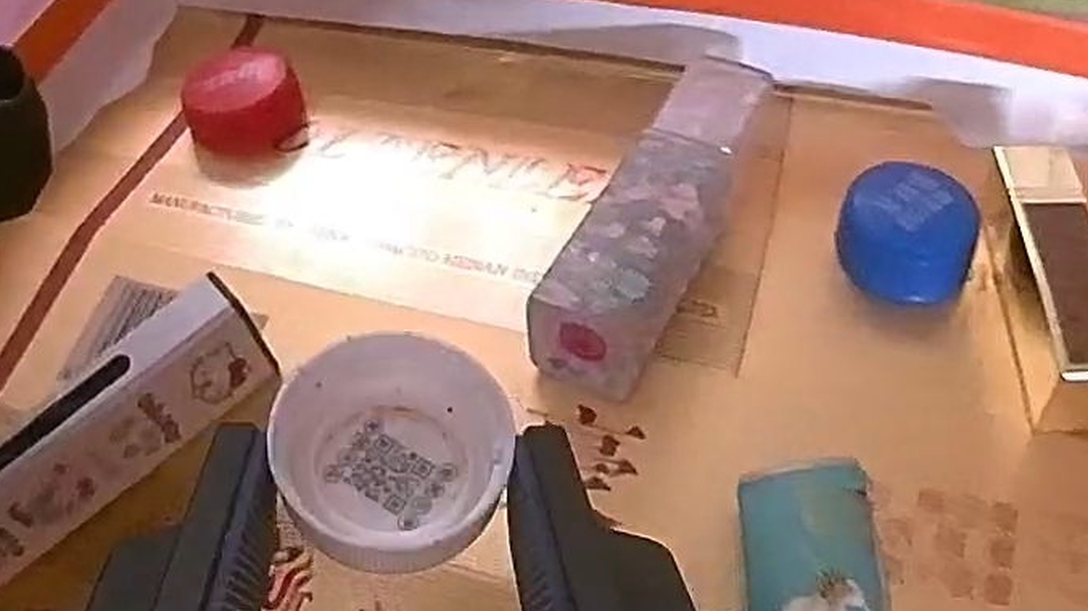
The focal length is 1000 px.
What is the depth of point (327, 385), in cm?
12.5
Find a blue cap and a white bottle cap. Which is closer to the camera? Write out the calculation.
Blue cap: pixel (903, 222), depth ≈ 17.4 cm
White bottle cap: pixel (385, 433), depth ≈ 12.6 cm
Depths: 12.6 < 17.4
Closer to the camera: white bottle cap
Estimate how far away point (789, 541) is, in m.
0.138
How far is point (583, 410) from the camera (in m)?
0.174
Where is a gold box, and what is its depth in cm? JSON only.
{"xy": [1074, 340], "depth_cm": 14.1}
